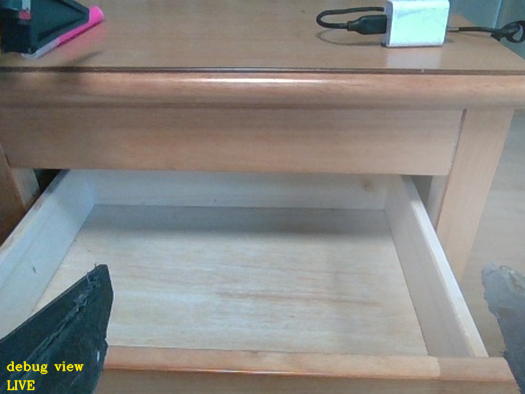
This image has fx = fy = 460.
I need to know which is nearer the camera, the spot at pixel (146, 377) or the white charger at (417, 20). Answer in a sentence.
It's the spot at pixel (146, 377).

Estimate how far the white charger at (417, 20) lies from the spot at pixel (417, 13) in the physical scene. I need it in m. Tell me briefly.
About 0.006 m.

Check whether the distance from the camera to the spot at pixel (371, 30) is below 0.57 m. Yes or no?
yes

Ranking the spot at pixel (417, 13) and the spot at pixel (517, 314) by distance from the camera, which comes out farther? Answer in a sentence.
The farther one is the spot at pixel (417, 13).

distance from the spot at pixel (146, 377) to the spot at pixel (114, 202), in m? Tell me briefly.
Roughly 0.315 m.

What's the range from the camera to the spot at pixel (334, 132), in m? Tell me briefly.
Maybe 0.363 m.

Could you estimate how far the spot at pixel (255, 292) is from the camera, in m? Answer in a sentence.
Its depth is about 0.422 m.

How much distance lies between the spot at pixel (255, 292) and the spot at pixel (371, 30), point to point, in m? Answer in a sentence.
They're about 0.250 m apart.

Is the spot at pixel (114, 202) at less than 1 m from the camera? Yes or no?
yes

